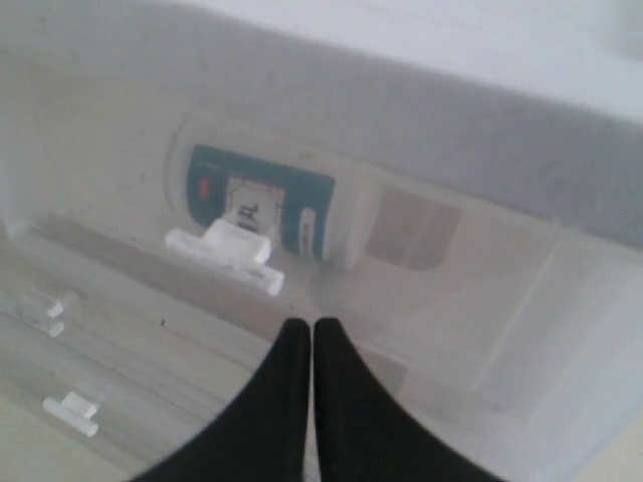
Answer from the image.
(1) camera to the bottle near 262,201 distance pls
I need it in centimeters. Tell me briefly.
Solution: Depth: 11.1 cm.
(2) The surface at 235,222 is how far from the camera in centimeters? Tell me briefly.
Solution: Maybe 11.8 cm.
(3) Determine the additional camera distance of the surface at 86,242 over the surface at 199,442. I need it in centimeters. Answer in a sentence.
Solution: That's about 8.8 cm.
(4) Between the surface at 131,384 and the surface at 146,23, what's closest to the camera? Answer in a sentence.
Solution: Pretty sure it's the surface at 146,23.
